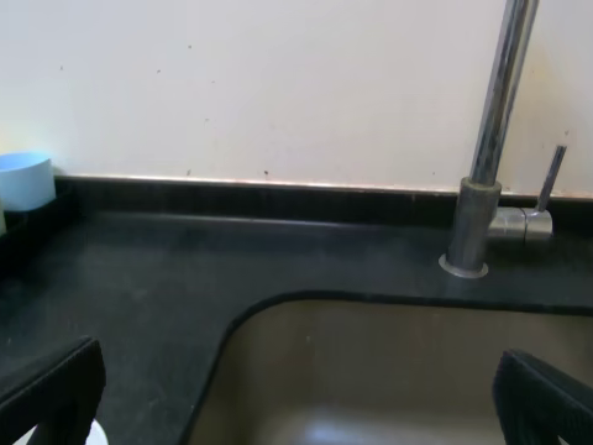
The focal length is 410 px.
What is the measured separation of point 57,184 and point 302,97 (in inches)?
13.07

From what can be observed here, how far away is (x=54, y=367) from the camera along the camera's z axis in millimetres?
80

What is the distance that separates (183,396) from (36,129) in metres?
0.414

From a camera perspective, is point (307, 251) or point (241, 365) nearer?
point (241, 365)

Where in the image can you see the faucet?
[500, 136]

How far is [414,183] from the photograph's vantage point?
492mm

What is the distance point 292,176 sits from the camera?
0.503m

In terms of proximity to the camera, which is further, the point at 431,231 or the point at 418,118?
the point at 431,231

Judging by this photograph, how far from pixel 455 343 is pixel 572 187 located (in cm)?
25.9

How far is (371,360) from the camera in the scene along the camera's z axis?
397mm

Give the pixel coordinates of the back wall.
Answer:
(279,85)

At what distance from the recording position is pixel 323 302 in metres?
0.385

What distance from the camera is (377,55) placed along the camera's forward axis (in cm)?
43.3

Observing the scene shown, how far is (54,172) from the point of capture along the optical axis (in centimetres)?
53.3

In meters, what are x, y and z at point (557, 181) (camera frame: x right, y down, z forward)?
(0.314, -0.050, 0.478)

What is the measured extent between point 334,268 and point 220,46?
272 mm

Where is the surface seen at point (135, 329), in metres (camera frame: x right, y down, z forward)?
(-0.135, 0.090, 0.340)

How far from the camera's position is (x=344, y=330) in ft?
1.279

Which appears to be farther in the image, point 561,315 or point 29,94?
point 29,94
